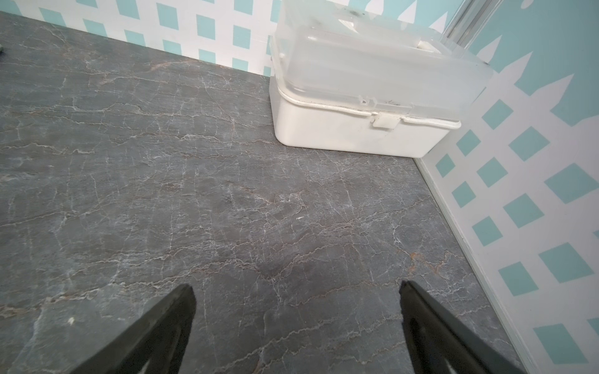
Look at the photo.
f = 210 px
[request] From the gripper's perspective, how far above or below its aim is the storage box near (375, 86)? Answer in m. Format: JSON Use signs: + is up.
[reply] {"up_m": 0.071}
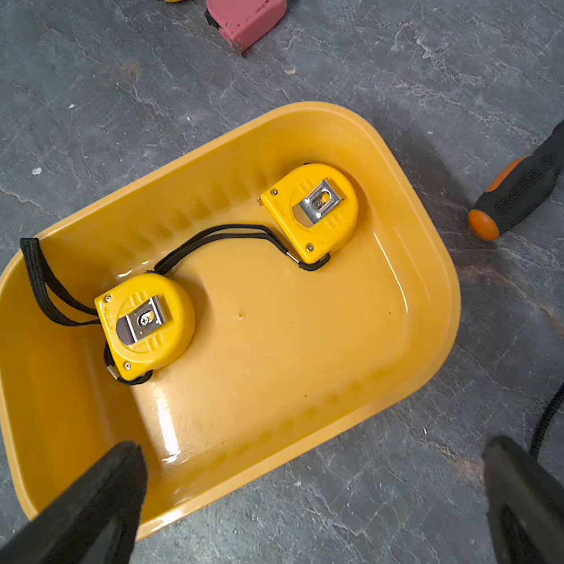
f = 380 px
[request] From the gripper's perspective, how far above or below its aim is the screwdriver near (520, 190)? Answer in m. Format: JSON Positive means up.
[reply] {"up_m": 0.016}
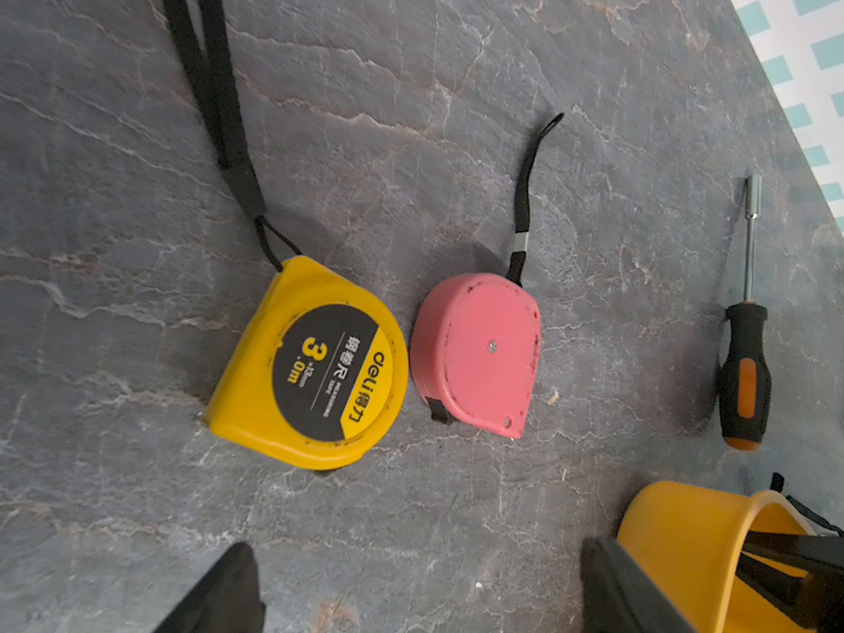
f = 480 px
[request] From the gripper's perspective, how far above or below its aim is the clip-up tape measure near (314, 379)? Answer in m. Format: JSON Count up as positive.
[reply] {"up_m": 0.001}
